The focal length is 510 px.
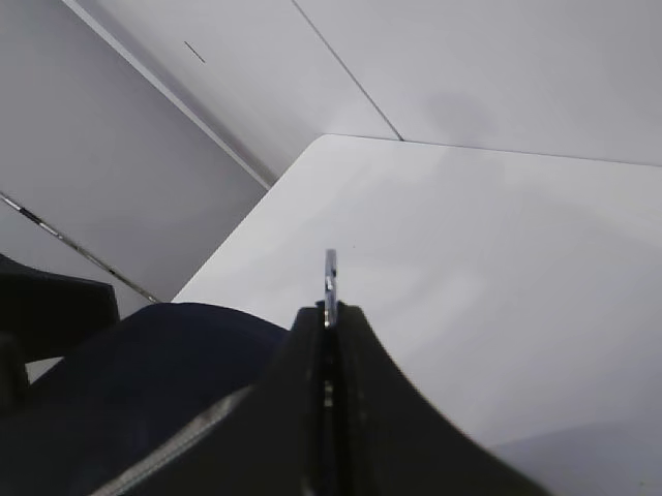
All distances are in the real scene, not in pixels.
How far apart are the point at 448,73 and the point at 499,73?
2.11 inches

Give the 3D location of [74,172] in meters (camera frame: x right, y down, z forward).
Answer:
(-0.590, -0.131, 1.169)

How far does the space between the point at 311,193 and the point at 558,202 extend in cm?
34.4

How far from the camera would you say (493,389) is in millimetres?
316

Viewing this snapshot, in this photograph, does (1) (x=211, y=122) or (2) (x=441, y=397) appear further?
(1) (x=211, y=122)

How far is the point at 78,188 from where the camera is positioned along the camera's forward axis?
117.9 centimetres

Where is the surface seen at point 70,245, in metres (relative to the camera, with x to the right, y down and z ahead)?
(-0.612, 0.038, 1.193)

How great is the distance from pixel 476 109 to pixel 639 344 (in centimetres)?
23.3

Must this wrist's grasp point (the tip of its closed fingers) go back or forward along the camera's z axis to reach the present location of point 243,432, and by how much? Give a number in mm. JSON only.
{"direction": "back", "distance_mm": 52}

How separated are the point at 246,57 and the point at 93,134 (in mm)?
619

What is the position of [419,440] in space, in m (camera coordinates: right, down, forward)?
(0.011, 0.028, 0.067)

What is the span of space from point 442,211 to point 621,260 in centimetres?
16.9

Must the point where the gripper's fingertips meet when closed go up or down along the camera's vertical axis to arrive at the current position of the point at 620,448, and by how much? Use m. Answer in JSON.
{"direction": "down", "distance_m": 0.084}

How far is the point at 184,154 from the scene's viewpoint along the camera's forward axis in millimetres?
1272

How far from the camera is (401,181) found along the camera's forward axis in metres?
0.537

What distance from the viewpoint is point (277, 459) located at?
0.062m

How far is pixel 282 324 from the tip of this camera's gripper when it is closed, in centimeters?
39.7

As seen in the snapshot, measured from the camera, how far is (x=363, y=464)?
61mm

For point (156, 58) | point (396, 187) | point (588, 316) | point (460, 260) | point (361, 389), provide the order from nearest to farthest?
1. point (361, 389)
2. point (588, 316)
3. point (460, 260)
4. point (396, 187)
5. point (156, 58)

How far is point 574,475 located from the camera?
25.8 cm

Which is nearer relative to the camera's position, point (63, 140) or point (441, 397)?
point (441, 397)

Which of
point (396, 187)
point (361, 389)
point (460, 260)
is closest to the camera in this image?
point (361, 389)

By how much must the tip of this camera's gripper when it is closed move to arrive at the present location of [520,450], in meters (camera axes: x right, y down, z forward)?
(0.105, 0.097, 0.162)

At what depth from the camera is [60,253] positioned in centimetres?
118.5

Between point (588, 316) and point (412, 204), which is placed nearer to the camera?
point (588, 316)

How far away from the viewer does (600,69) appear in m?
0.308

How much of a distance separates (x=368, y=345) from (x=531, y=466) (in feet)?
0.756
